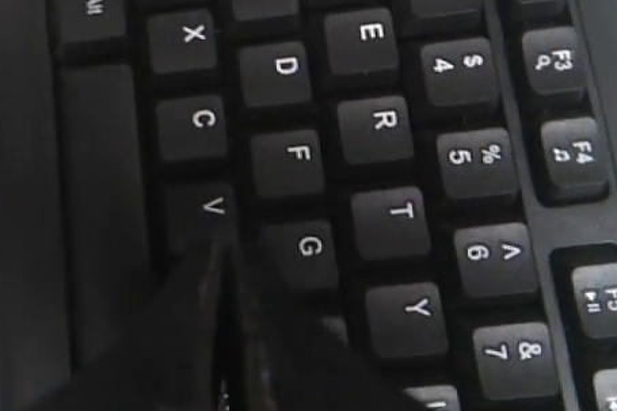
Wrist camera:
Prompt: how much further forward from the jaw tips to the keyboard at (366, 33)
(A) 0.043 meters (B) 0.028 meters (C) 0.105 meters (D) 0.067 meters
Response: A

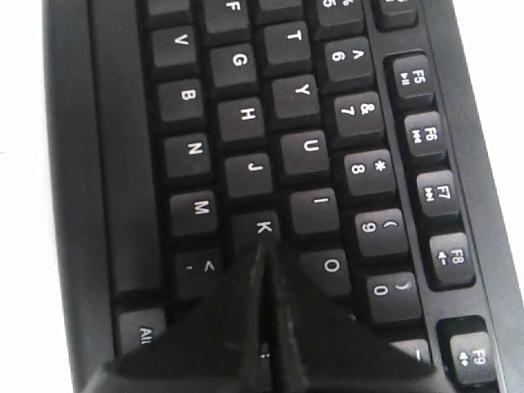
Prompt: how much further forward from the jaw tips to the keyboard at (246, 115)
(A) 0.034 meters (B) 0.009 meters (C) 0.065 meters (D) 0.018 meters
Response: A

